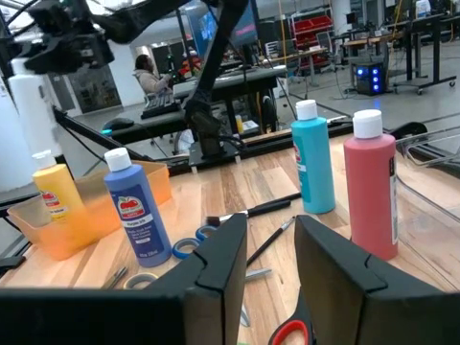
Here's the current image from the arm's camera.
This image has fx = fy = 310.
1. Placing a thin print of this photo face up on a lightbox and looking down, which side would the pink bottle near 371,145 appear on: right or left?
right
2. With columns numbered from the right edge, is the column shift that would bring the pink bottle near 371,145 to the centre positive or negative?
positive
